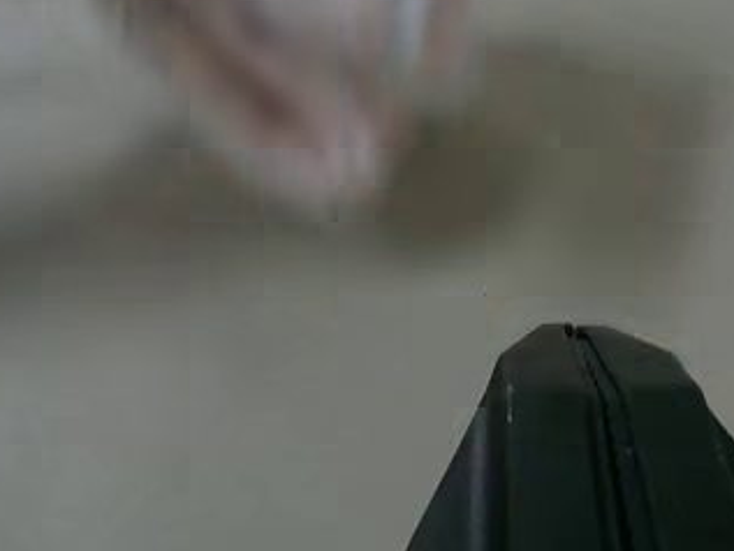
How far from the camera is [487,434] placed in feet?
0.235

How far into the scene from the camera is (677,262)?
240mm

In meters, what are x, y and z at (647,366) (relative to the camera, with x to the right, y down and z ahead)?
(0.024, 0.008, 0.075)

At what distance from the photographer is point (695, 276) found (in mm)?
236

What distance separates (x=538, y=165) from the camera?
0.276 m

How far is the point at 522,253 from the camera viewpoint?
251 millimetres

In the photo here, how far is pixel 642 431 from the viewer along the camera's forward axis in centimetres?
6.7

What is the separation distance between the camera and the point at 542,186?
26.9cm

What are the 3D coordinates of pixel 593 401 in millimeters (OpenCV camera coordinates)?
(18, 10, 71)

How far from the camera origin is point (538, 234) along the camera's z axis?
25.4 cm

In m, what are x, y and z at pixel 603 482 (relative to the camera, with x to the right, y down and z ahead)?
(0.017, 0.015, 0.066)

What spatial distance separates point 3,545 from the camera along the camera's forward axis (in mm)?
211
